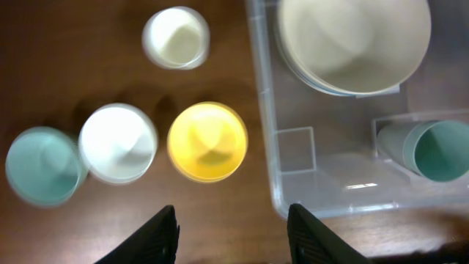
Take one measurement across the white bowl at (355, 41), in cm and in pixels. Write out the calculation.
Physical size ≈ 19.0 cm
Opposite edges: (282, 47), (427, 47)
Size in the image = 427 − 282 = 145 px
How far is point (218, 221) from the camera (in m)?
0.425
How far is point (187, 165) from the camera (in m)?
0.391
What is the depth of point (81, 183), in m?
0.423
